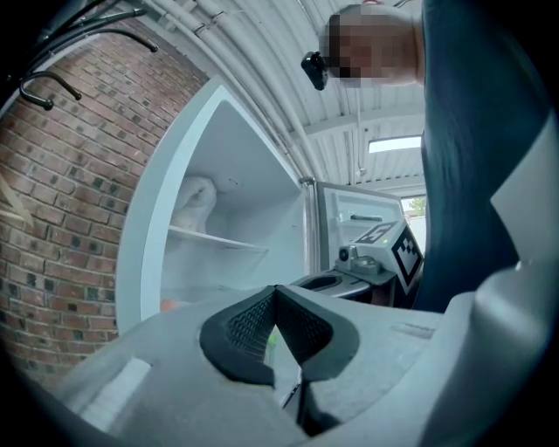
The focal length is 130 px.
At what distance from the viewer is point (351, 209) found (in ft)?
1.540

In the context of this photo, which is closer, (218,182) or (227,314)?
(227,314)

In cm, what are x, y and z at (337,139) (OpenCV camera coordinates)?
(95.9, -137.1, 185.5)

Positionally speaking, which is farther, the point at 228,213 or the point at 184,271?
the point at 228,213

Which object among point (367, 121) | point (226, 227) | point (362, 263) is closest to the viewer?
point (362, 263)

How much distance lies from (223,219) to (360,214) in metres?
0.628

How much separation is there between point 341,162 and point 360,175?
0.543m

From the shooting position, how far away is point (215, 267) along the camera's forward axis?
1.942 ft

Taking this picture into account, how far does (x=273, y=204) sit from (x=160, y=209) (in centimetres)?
48.4

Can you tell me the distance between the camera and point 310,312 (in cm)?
6.9

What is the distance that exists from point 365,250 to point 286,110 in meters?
1.532

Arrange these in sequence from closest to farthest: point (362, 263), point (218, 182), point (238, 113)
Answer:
point (362, 263)
point (238, 113)
point (218, 182)

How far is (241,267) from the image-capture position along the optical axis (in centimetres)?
56.2

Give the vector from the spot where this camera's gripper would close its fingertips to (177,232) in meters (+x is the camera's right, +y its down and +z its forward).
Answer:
(-0.216, -0.032, 0.121)

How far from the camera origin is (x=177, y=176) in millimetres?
113

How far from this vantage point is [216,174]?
0.382 metres

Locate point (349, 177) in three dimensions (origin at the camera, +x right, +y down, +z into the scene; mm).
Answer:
(1679, -1067, 2833)

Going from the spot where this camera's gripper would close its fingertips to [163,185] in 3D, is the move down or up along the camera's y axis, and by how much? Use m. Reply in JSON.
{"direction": "up", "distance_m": 0.089}

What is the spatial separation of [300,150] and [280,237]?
1711mm

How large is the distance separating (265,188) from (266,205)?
0.111 metres

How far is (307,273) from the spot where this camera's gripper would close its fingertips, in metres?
0.364

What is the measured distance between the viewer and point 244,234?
600 mm

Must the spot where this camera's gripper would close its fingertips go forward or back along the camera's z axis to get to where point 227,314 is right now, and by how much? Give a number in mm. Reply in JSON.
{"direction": "back", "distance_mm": 45}

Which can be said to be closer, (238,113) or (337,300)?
(337,300)

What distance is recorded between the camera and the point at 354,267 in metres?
0.148

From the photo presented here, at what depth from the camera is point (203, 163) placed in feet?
1.086

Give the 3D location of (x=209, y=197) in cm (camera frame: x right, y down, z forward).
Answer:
(-22.6, -7.9, 39.2)
